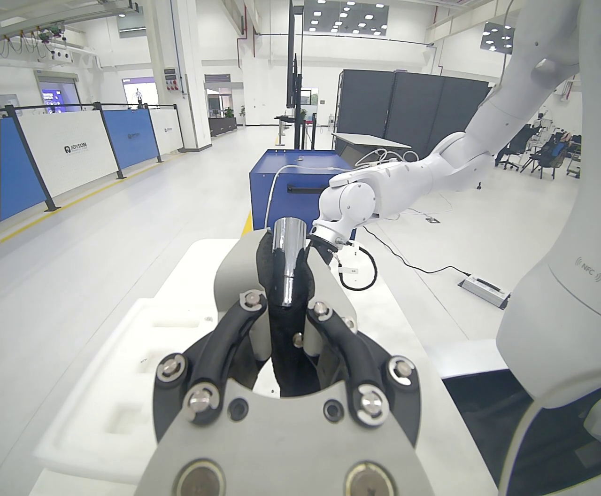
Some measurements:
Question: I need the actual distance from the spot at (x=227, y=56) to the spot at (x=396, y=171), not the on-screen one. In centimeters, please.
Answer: 790.2

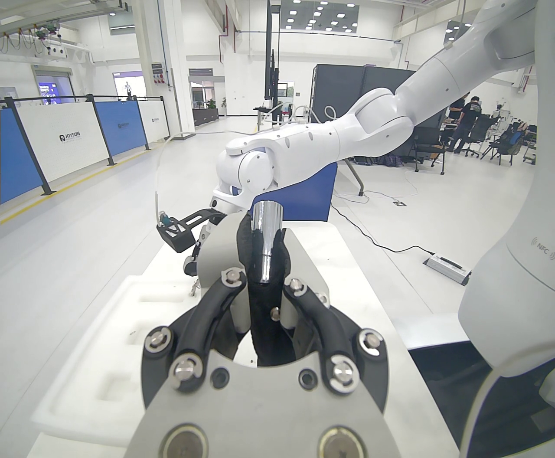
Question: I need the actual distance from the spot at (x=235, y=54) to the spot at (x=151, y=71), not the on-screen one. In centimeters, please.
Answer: 275.0

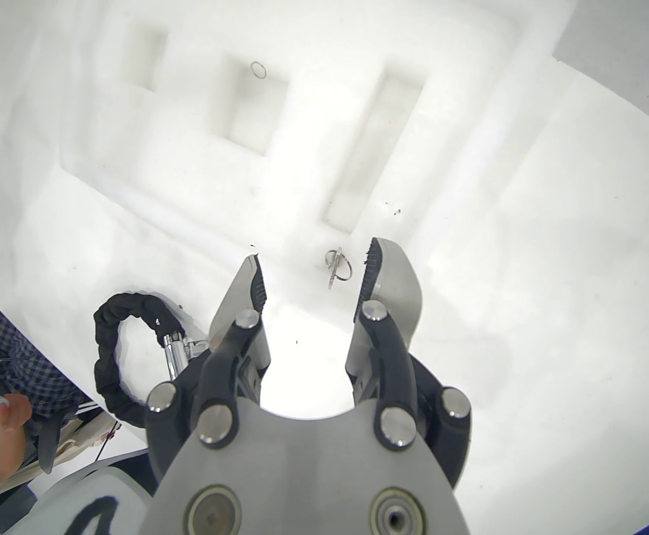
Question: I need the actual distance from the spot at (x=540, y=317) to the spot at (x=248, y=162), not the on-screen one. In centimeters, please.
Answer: 22.5

